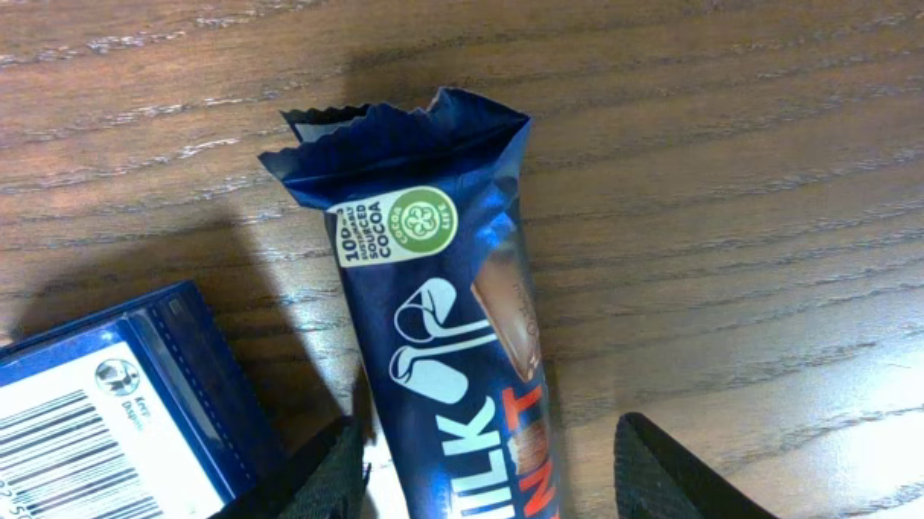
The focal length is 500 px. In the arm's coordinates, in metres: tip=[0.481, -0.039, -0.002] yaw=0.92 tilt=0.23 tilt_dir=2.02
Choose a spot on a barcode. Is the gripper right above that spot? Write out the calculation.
Barcode: at (105, 434)
Spot straight below the gripper: (481, 453)
Offset right in the picture ≈ -0.058 m
Offset up in the picture ≈ 0.014 m
Picture right, in the arm's axes = (cos(yaw), sin(yaw)) = (cos(0.92), sin(0.92)) = (0.606, 0.796)
Picture up, in the arm's axes = (-sin(yaw), cos(yaw)) = (-0.796, 0.606)
Move = offset right · picture right + offset up · picture up = -0.058 · (0.606, 0.796) + 0.014 · (-0.796, 0.606) = (-0.046, -0.038) m
Target = tip + move = (0.481, -0.039) + (-0.046, -0.038) = (0.435, -0.077) m
Distance to move = √((-0.046)² + (-0.038)²) = 0.060 m
Lined up (within 0.02 m)? 0.060 ≥ 0.02, so no
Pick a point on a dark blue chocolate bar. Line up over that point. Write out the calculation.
Dark blue chocolate bar: at (442, 335)
Spot straight below the gripper: (481, 453)
Offset right in the picture ≈ -0.008 m
Offset up in the picture ≈ 0.028 m
Picture right, in the arm's axes = (cos(yaw), sin(yaw)) = (cos(0.92), sin(0.92)) = (0.606, 0.796)
Picture up, in the arm's axes = (-sin(yaw), cos(yaw)) = (-0.796, 0.606)
Move = offset right · picture right + offset up · picture up = -0.008 · (0.606, 0.796) + 0.028 · (-0.796, 0.606) = (-0.027, 0.011) m
Target = tip + move = (0.481, -0.039) + (-0.027, 0.011) = (0.454, -0.028) m
Distance to move = √((-0.027)² + 0.011²) = 0.029 m
Lined up already (within 0.02 m)? 0.029 ≥ 0.02, so no
